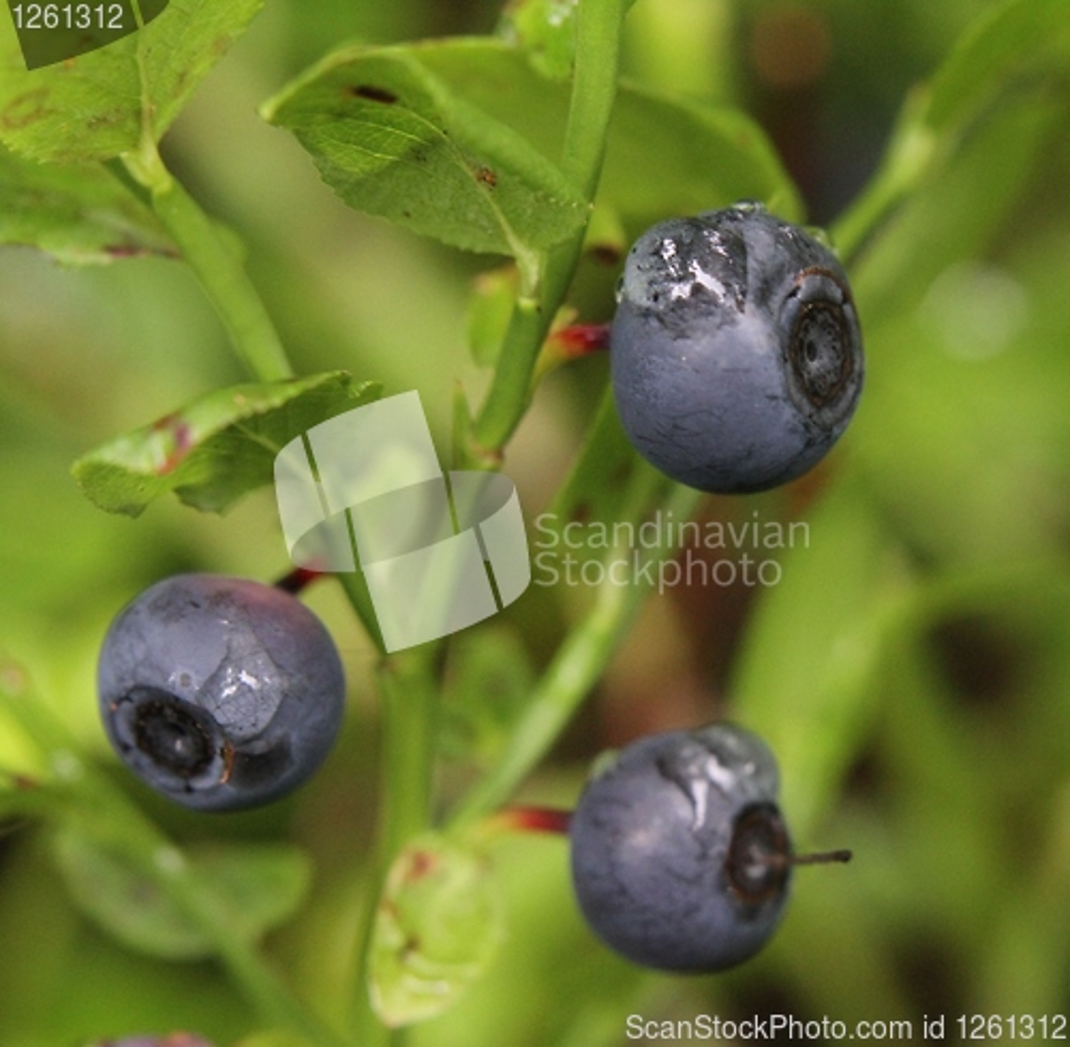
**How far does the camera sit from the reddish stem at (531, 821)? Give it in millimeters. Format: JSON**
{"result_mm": 67}

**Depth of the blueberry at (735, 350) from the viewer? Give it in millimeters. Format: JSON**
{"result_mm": 56}

